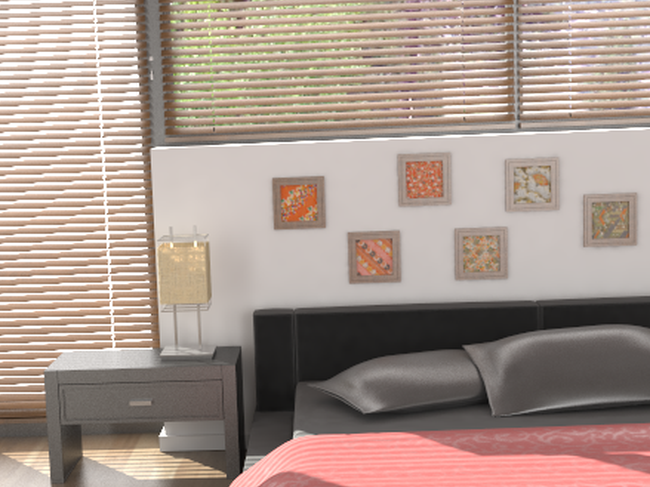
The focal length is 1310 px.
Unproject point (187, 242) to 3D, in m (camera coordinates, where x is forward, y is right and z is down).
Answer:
(5.11, -0.54, -0.01)

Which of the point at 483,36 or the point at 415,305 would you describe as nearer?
the point at 415,305

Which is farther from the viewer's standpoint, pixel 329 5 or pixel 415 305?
pixel 329 5

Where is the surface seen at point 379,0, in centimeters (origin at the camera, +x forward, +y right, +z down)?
(529, 21, -96)

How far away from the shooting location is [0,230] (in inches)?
212

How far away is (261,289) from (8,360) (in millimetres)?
1156

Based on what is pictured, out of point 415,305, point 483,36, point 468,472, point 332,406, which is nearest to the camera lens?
point 468,472

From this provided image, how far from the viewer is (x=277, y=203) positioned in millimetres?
5088

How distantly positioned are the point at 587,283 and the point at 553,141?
564 mm

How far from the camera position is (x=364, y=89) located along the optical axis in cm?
533

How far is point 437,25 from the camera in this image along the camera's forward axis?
5303 millimetres

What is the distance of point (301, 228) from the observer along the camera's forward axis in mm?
5097

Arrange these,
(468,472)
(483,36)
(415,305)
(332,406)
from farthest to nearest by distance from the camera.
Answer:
1. (483,36)
2. (415,305)
3. (332,406)
4. (468,472)

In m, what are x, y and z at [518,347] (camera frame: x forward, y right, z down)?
(4.47, 0.65, 0.35)

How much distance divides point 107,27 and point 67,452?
1724 mm

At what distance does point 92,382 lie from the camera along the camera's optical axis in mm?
4710

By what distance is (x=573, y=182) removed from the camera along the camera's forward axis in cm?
510

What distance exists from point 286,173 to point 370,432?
133cm

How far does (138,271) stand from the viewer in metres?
5.39

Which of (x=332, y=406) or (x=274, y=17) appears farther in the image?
(x=274, y=17)

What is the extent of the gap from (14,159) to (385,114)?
1.54 meters

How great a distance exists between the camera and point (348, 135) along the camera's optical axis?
5.38m

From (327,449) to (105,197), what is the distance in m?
1.95
